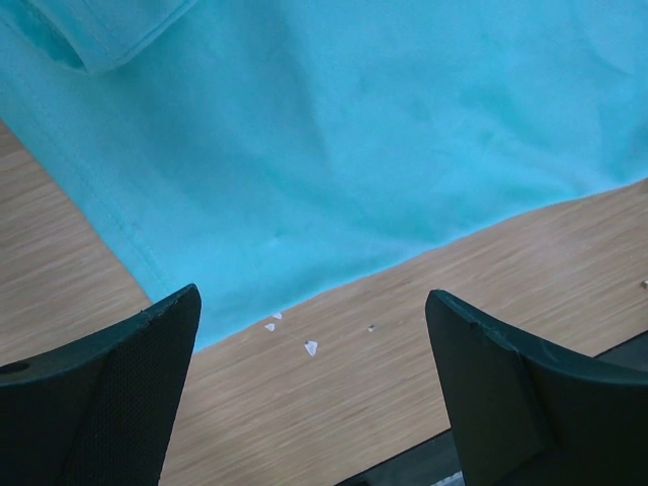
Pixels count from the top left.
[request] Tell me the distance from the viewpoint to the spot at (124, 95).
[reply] 167 mm, roughly.
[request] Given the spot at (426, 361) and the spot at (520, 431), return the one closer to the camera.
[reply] The nearer one is the spot at (520, 431).
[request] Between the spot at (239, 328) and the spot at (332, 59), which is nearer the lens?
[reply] The spot at (332, 59) is nearer.
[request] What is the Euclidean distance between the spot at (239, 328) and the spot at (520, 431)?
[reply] Approximately 191 mm.
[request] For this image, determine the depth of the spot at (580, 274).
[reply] The depth is 347 mm.
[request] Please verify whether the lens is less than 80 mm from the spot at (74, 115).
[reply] no
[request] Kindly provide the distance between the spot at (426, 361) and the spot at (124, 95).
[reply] ~301 mm
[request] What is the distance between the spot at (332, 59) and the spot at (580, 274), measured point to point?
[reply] About 297 mm.
